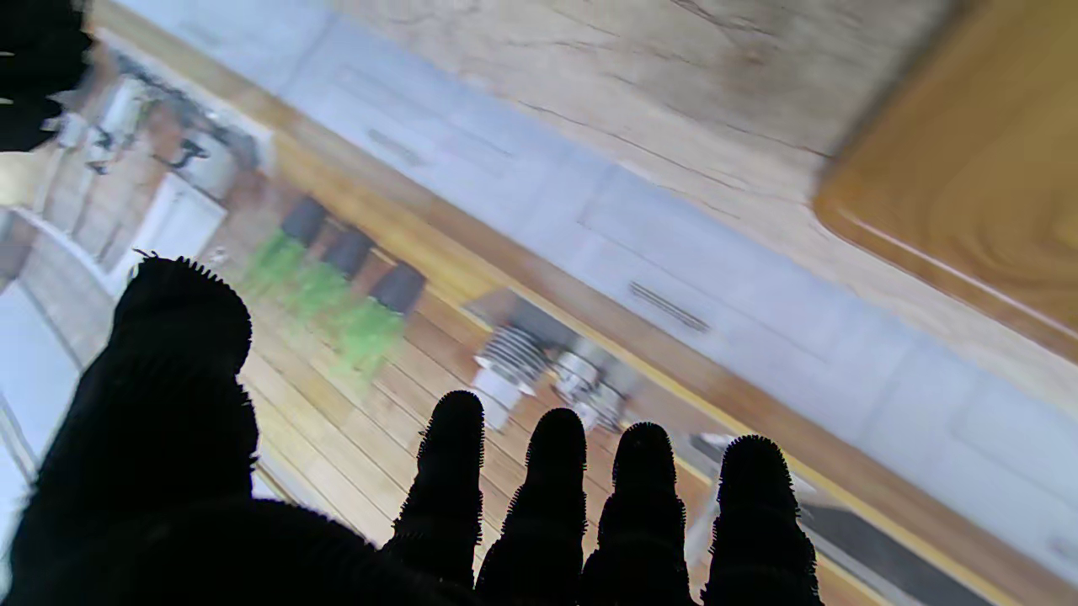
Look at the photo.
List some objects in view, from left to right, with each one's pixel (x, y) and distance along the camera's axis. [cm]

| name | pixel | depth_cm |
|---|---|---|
| white kitchen cabinet | [39, 376] | 58.8 |
| white appliance | [181, 219] | 58.6 |
| green potted plant | [276, 265] | 53.4 |
| green potted plant | [323, 286] | 50.7 |
| green potted plant | [367, 332] | 47.6 |
| white kitchen cabinet | [470, 148] | 49.4 |
| white kitchen cabinet | [550, 227] | 45.8 |
| white kitchen cabinet | [666, 230] | 43.0 |
| white kitchen cabinet | [687, 314] | 41.1 |
| white kitchen cabinet | [840, 390] | 37.3 |
| white kitchen cabinet | [909, 427] | 35.8 |
| white kitchen cabinet | [1011, 507] | 33.5 |
| white kitchen cabinet | [1031, 438] | 33.9 |

